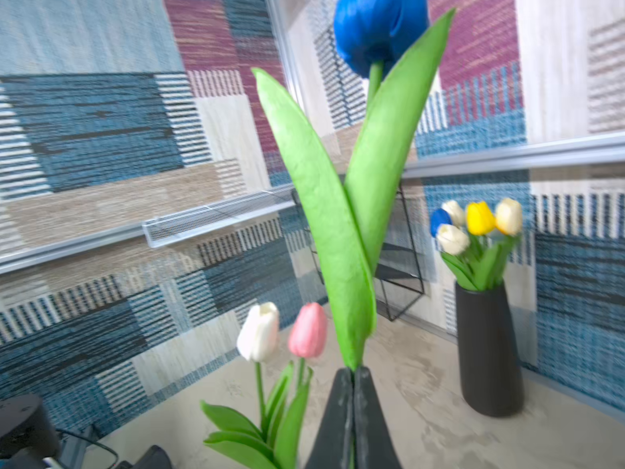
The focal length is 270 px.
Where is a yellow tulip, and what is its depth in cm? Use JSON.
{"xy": [480, 218], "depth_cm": 36.8}
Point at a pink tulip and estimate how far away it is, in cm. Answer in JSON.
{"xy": [309, 330], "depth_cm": 23.6}
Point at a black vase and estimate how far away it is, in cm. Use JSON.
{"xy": [491, 372], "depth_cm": 42.0}
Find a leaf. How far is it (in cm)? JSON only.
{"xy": [346, 272], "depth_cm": 9.2}
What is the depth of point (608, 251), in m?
0.387
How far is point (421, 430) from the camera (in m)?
0.450
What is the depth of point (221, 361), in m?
0.803
